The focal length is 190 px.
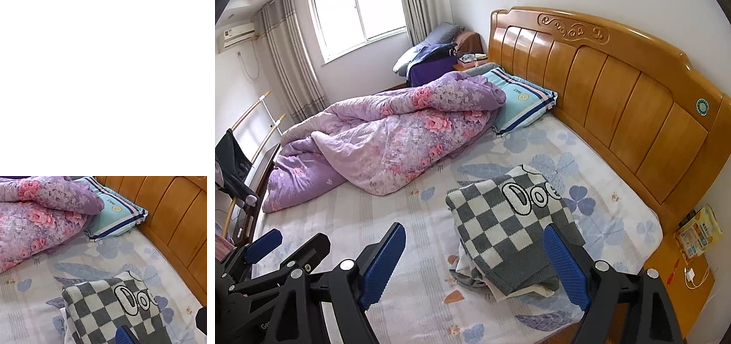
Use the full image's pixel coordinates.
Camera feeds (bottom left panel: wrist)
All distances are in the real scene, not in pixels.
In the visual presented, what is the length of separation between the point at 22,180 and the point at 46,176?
0.123 metres

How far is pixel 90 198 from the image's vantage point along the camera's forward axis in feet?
2.988

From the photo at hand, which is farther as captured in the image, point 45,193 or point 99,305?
point 45,193

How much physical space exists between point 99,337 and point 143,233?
0.881 m

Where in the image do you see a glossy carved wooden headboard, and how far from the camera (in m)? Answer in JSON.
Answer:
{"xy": [187, 205], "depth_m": 0.969}

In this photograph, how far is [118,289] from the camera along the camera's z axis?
60.5 cm

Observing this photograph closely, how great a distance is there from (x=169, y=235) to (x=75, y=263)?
581 mm

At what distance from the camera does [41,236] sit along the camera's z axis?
79.5 centimetres

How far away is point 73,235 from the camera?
102.4cm

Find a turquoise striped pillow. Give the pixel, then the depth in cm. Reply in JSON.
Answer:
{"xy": [115, 214], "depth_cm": 115.9}

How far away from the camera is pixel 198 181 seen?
0.901 meters

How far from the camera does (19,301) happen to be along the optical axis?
675mm

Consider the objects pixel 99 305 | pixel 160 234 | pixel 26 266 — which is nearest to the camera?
pixel 99 305

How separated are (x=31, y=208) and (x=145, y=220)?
0.717m

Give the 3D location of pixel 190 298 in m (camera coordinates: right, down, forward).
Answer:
(0.481, 0.189, 0.947)

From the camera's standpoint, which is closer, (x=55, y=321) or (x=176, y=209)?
(x=55, y=321)

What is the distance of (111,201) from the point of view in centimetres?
124.6

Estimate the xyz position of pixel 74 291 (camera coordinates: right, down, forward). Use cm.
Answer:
(-8.5, 9.1, 55.3)

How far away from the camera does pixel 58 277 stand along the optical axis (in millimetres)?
814
